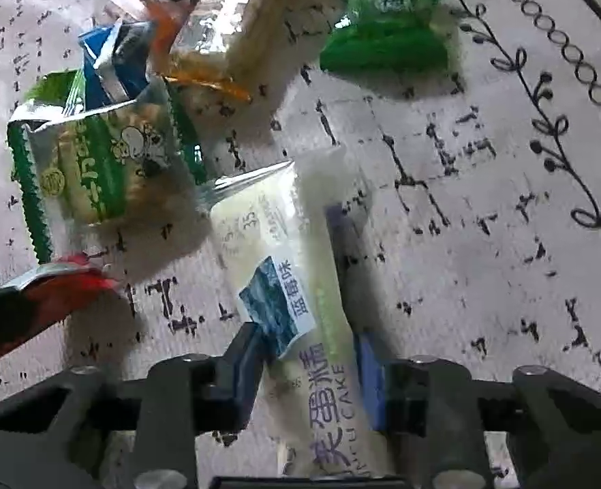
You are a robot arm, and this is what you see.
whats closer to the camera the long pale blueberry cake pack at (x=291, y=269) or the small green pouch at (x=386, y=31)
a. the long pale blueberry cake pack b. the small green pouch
a
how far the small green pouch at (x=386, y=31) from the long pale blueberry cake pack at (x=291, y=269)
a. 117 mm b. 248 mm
a
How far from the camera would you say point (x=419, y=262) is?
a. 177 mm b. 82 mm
a
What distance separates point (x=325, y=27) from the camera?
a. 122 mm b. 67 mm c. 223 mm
c
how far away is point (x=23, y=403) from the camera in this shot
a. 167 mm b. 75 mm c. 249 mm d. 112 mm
b
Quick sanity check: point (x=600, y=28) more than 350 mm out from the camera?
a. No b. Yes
a
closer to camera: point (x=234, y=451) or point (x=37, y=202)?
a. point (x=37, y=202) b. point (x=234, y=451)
b
